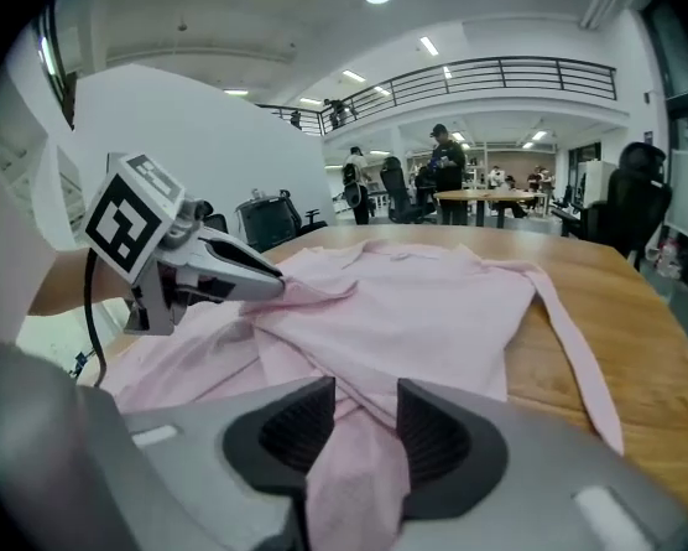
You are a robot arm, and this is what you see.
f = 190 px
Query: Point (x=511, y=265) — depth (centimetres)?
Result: 20.0
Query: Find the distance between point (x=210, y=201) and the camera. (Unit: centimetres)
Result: 216.4
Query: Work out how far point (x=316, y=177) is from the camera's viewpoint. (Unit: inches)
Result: 143.0
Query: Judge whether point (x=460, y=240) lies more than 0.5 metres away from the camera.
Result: No
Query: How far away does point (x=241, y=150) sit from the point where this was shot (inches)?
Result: 93.7
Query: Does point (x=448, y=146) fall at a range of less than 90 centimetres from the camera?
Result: No
